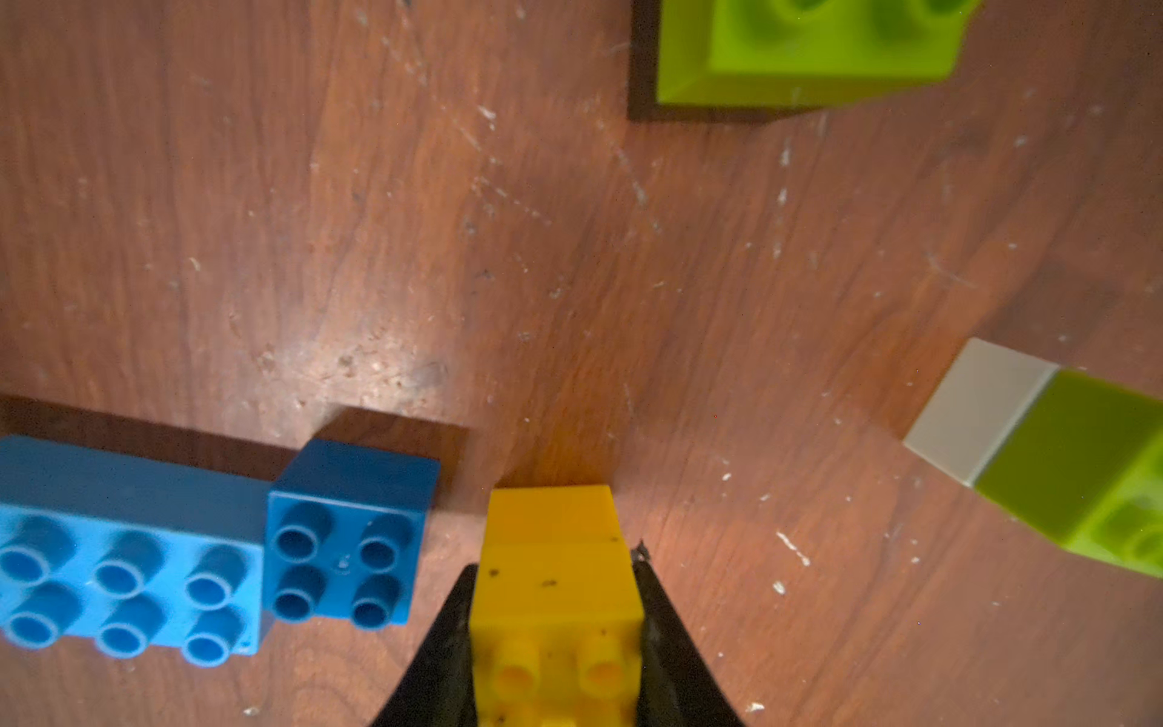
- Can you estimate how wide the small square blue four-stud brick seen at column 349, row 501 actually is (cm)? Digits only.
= 3
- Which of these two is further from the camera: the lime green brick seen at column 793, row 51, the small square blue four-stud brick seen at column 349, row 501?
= small square blue four-stud brick
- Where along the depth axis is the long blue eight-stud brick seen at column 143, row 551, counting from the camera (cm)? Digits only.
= 8
